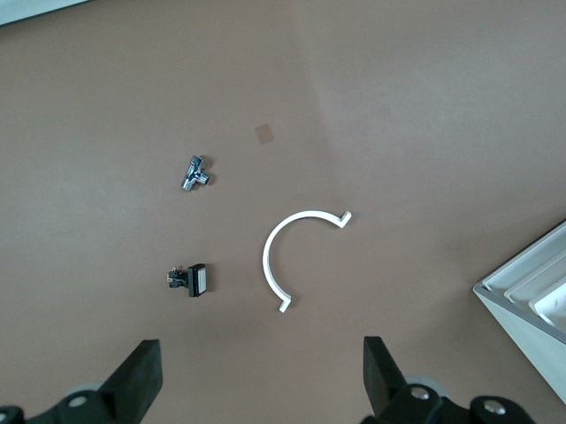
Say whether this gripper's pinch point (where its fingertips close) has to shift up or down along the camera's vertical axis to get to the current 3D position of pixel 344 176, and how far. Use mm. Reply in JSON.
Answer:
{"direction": "up", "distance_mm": 128}

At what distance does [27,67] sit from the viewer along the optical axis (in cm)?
58.5

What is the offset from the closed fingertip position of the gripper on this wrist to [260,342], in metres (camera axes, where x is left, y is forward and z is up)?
(0.034, 0.434, -0.159)

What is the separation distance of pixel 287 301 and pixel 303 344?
8.8 centimetres

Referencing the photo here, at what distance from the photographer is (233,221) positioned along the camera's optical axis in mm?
585

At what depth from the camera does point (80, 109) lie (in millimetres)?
585

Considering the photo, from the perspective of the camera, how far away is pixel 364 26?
549 millimetres

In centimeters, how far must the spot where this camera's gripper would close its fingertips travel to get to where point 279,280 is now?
42.6

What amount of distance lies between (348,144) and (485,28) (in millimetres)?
280

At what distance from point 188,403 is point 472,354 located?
0.505 meters

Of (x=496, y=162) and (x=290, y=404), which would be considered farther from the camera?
(x=290, y=404)

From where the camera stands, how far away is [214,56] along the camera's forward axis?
1.855 ft

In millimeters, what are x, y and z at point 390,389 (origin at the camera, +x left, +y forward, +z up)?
(-35, 112, -58)

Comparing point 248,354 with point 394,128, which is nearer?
point 394,128

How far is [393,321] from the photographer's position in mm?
582

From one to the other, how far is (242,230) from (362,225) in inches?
7.92

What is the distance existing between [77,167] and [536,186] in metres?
0.773

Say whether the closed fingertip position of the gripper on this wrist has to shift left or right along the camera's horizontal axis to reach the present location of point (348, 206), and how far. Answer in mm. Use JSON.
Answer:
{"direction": "right", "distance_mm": 114}

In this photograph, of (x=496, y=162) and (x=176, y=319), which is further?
(x=176, y=319)

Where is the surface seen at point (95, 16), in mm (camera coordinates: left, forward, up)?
(321, 571, 336)

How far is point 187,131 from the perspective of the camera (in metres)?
0.577

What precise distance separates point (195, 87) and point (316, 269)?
36.8cm

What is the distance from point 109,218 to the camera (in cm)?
59.7

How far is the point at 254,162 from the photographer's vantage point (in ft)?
1.887

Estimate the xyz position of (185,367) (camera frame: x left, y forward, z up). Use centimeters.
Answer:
(18.0, 61.0, -27.2)
